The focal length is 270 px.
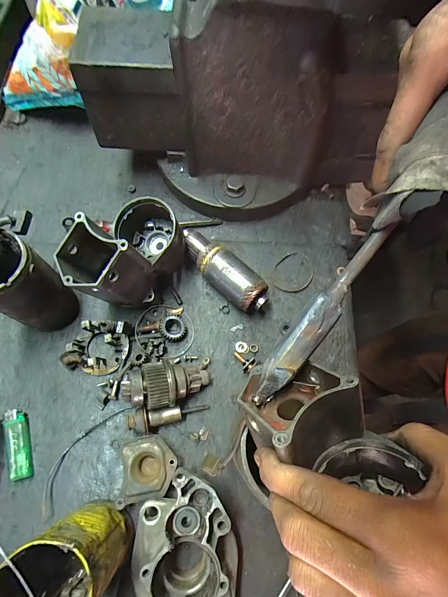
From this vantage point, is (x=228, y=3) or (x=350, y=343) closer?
(x=228, y=3)

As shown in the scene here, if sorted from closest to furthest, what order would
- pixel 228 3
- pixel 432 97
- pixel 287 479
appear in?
pixel 287 479 < pixel 432 97 < pixel 228 3

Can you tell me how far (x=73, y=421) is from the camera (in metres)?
0.31

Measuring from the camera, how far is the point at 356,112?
0.36 m

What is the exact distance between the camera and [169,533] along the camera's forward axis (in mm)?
224

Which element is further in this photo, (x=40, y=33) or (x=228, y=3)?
(x=40, y=33)

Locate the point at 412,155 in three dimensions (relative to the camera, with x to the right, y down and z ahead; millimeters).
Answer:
(114, -81, 178)

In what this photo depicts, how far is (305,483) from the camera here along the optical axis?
127mm

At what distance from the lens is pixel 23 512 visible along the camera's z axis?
0.27 metres

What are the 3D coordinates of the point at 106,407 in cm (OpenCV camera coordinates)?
(-14.6, 14.1, 32.3)

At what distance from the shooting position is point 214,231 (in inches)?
17.41

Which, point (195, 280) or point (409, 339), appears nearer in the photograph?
point (195, 280)

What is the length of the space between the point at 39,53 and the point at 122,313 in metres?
0.39

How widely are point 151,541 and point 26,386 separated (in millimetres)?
239

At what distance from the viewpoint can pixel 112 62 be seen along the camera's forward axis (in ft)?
1.15

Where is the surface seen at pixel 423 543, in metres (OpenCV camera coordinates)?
(0.081, 0.100, 0.091)

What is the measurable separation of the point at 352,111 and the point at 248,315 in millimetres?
269

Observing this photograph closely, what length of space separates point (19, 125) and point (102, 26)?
26.8 cm

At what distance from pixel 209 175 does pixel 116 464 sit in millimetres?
415

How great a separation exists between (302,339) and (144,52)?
1.222 feet

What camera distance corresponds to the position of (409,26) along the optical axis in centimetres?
37.9

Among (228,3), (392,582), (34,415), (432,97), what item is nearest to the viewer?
(392,582)

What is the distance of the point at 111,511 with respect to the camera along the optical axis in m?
0.25
